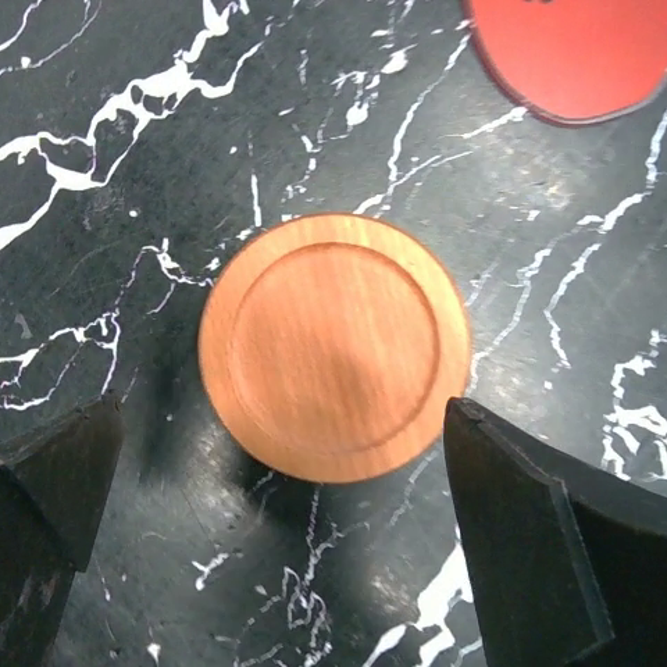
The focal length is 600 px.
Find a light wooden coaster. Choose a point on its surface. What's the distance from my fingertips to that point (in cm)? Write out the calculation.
Where the fingertips would meet: pixel (277, 411), depth ≈ 14.9 cm
Light wooden coaster: pixel (335, 341), depth ≈ 20.3 cm
Forward = object depth − fingertip depth = 20.3 − 14.9 = 5.4 cm
Right of the fingertips ≈ 1.7 cm
Down from the fingertips ≈ -1.7 cm
Total distance = √(forward² + right² + down²) = √(5.4² + 1.7² + (-1.7)²) = 5.9 cm
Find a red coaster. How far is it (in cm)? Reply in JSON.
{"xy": [580, 56], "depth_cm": 20.3}
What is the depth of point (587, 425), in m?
0.210
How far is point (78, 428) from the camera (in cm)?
12.0
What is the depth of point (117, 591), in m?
0.208
